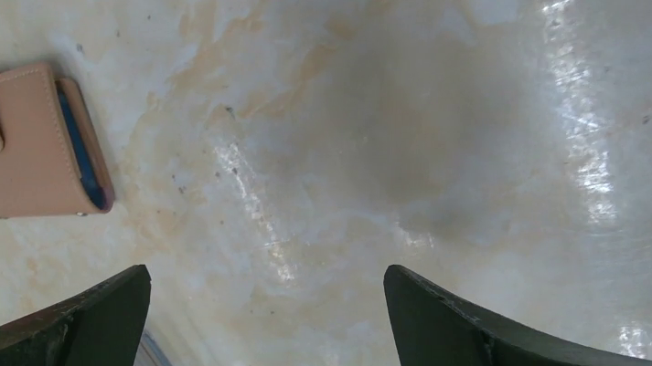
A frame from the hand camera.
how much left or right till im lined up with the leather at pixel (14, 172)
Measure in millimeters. Left by 143 mm
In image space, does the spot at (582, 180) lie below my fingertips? No
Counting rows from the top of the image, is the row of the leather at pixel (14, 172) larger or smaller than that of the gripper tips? Smaller
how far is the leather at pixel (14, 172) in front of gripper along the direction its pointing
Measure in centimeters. 8.1 cm
